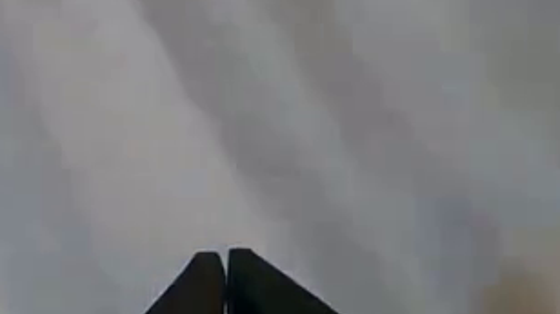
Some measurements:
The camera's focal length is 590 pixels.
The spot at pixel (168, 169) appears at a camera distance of 198 millimetres.
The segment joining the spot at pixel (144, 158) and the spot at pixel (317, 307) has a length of 131 millimetres.
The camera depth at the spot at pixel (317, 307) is 81 millimetres.
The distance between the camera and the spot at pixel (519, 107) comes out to 191 millimetres.
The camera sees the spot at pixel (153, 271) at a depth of 190 millimetres.
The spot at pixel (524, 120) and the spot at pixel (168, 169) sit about 111 millimetres from each other.
